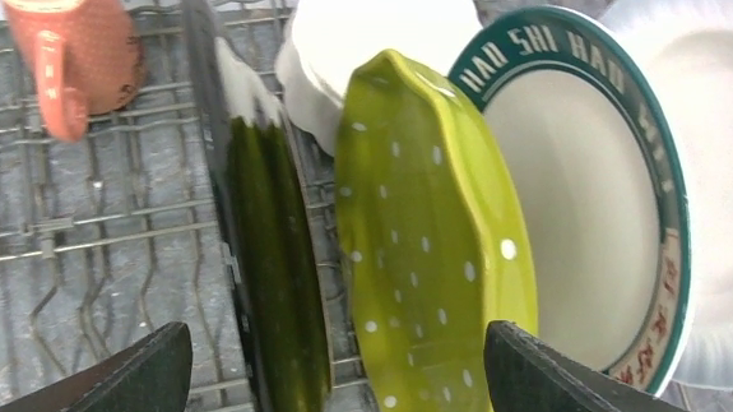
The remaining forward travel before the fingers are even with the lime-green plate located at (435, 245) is 76mm.
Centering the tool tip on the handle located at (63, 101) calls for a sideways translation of 154mm left.
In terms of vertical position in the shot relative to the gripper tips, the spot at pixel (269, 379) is further down.
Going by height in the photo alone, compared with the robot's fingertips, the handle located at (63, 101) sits higher.
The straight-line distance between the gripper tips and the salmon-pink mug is 238mm.
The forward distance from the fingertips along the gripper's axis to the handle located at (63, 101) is 182mm.
